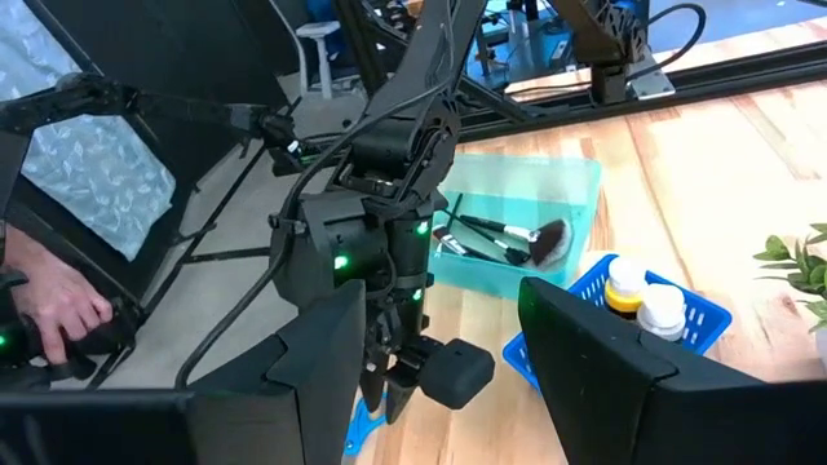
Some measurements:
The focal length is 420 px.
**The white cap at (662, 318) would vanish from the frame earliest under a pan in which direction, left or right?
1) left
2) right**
1)

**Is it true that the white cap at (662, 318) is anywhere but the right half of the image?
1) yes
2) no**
2)

